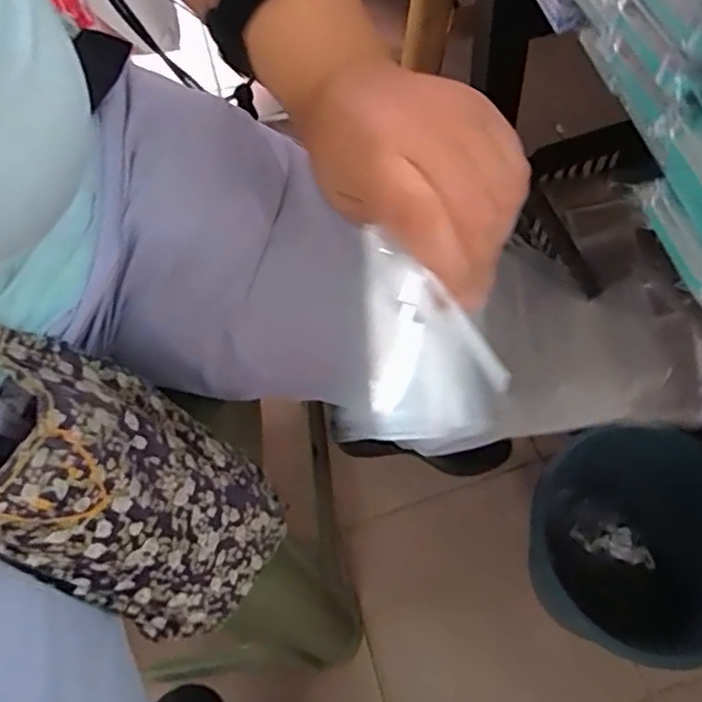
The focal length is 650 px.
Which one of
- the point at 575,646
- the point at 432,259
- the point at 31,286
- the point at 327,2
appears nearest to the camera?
the point at 432,259

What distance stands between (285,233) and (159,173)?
82mm

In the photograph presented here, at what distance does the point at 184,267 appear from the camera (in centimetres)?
40.1

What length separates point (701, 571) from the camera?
770mm

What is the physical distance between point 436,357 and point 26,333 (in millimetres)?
228

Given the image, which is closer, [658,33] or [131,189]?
[658,33]

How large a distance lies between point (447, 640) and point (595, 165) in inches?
25.35

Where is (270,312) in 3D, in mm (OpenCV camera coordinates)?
(-50, -25, 412)

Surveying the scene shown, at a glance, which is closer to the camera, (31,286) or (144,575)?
(31,286)

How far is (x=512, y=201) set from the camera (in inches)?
8.94

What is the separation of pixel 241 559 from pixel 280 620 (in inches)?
9.04

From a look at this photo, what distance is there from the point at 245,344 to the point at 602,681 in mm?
647

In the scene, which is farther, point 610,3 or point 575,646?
point 575,646

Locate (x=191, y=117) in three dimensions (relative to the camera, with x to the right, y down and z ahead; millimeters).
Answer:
(-99, -146, 398)

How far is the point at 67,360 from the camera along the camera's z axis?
35.2 cm

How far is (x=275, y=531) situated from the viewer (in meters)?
0.436

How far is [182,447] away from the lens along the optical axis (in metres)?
0.382

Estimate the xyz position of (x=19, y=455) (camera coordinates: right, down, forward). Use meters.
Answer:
(-0.150, 0.046, 0.316)

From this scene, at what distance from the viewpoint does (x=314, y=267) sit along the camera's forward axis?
40.4 cm

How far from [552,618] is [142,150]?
29.04 inches

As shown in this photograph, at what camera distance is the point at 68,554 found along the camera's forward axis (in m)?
0.349

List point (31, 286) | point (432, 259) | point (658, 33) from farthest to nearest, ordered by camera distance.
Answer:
point (31, 286)
point (658, 33)
point (432, 259)

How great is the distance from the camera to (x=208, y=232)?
0.397 meters
